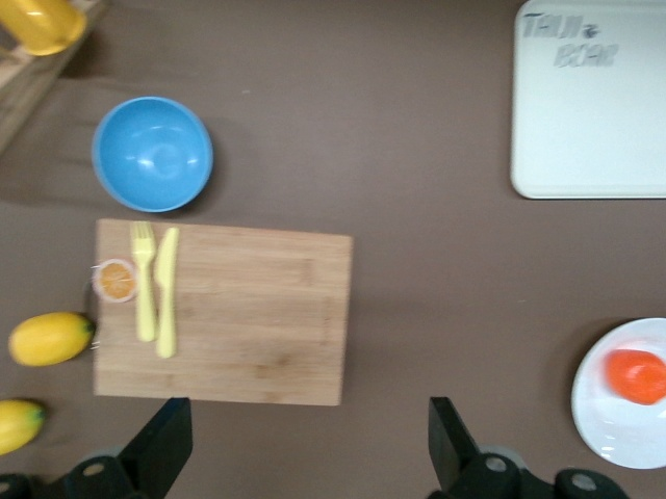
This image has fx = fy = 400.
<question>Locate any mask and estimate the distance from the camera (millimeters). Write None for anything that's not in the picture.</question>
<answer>None</answer>
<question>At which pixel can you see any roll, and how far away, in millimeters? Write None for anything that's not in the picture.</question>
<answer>None</answer>
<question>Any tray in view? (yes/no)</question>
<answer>Yes.</answer>
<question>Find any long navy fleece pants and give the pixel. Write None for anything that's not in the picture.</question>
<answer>None</answer>
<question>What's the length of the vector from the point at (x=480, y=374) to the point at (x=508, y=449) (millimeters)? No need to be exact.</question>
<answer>~126 mm</answer>
